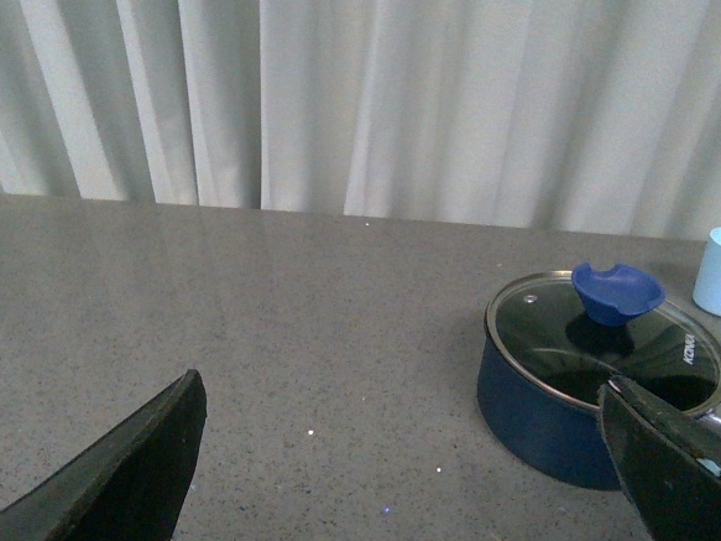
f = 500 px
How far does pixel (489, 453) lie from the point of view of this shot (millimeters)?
383
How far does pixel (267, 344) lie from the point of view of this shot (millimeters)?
491
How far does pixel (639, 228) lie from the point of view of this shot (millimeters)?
745
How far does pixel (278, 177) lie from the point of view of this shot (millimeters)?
736
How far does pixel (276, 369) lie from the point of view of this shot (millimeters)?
460
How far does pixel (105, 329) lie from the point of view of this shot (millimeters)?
508
